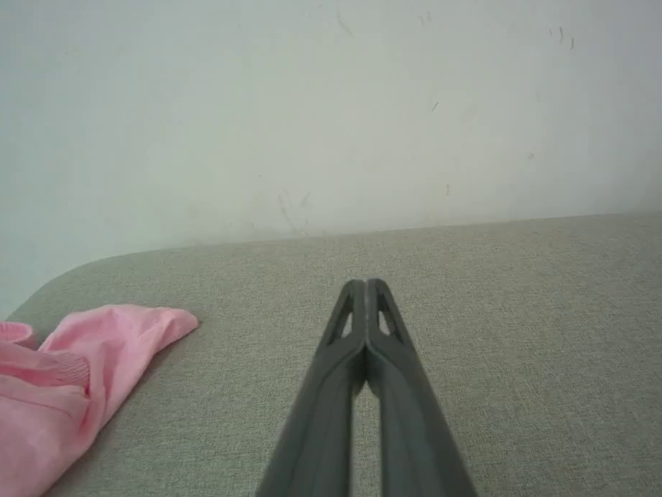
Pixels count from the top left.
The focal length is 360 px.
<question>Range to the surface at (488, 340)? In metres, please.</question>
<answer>Approximately 0.261 m.</answer>
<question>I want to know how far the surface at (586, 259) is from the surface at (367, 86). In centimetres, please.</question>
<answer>Somewhere around 33.9 cm.</answer>
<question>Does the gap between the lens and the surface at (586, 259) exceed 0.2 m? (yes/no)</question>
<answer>yes</answer>
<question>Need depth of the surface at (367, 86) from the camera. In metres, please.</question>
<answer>0.467 m or so.</answer>
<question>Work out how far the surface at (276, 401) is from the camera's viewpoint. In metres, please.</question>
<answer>Maybe 0.252 m.</answer>
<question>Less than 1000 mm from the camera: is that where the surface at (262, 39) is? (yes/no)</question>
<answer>yes</answer>
